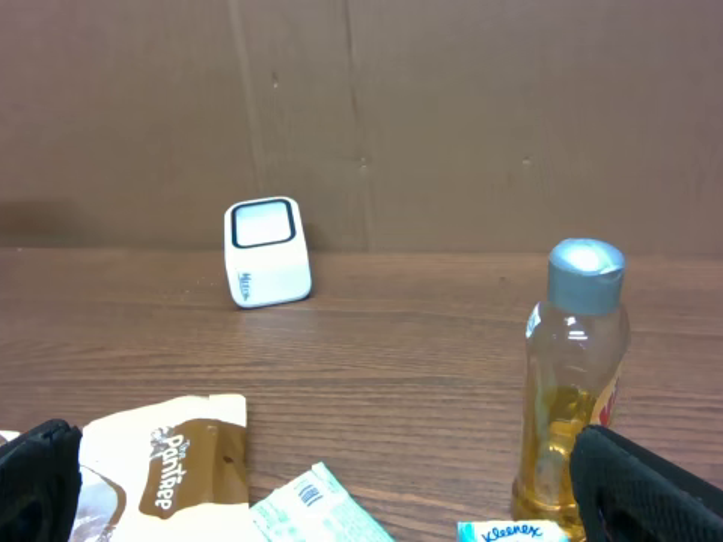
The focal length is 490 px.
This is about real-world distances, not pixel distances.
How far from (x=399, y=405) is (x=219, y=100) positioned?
0.456 meters

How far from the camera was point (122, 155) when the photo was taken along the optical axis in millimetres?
695

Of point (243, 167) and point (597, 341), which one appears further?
point (243, 167)

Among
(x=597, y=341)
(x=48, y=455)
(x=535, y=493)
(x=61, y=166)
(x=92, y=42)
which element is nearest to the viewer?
(x=48, y=455)

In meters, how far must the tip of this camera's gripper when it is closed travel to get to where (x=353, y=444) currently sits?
0.266

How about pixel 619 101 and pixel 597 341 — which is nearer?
pixel 597 341

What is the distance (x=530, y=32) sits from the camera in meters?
0.500

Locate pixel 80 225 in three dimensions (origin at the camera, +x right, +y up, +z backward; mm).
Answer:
(-461, 76, -776)

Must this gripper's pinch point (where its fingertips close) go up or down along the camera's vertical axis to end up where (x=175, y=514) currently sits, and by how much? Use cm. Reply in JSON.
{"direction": "down", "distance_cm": 10.3}

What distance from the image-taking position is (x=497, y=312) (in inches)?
19.29

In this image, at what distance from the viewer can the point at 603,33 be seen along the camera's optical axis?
0.486 metres

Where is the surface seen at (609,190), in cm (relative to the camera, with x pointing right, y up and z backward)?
(27.3, 8.9, -54.9)

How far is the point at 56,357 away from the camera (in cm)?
48.1

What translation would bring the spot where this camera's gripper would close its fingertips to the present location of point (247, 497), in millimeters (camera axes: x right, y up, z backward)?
(-62, -100, -190)

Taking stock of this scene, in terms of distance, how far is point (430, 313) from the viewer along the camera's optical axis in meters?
0.498

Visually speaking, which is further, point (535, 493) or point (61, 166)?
point (61, 166)

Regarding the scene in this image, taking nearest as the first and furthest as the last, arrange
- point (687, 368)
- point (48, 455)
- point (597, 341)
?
point (48, 455), point (597, 341), point (687, 368)

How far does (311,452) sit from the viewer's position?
0.343 metres

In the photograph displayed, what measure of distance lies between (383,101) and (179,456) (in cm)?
43.4

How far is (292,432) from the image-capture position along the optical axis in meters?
0.361

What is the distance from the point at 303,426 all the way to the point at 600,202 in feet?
1.355

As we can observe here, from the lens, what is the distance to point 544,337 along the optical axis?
231 millimetres

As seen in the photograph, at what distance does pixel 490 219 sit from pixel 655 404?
0.959ft

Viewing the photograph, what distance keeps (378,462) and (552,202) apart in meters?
0.380

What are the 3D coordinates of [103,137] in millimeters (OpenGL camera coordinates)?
(-377, 194, -689)

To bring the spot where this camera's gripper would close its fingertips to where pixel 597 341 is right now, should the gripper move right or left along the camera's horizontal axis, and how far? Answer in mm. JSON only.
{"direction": "right", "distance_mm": 109}

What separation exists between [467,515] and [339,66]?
0.477 metres
